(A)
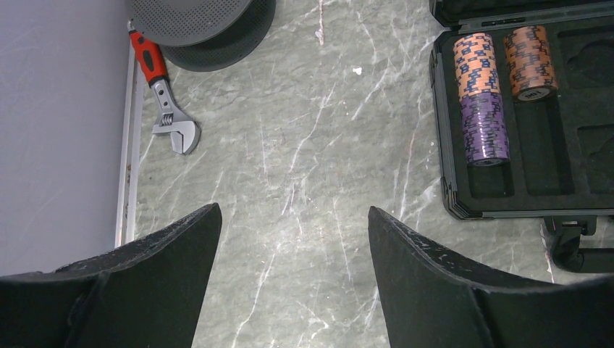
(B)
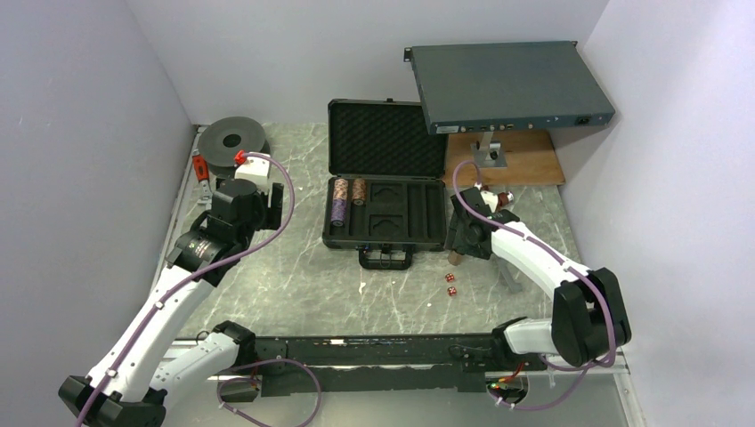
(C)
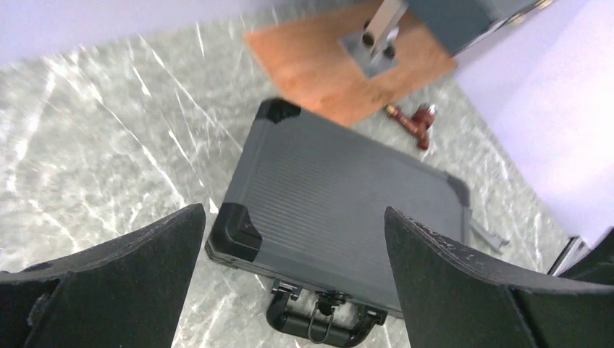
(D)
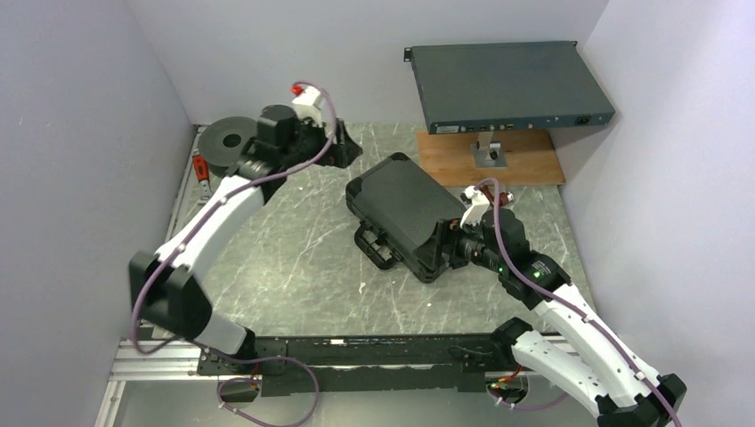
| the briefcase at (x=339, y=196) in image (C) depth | 37.6 cm |
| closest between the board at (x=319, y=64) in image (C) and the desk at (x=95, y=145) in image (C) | the desk |
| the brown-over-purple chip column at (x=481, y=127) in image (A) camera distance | 30.5 cm |
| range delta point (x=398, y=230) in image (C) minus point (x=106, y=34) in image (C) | -30.9 cm |
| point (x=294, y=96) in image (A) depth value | 42.5 cm |
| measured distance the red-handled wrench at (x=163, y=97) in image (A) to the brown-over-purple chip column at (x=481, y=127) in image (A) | 41.3 cm |
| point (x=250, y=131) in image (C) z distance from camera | 37.3 cm |
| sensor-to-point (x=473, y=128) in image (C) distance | 67.0 cm |
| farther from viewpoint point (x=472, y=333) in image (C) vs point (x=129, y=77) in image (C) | point (x=129, y=77) in image (C) |
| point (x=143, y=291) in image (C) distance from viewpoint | 9.4 cm |
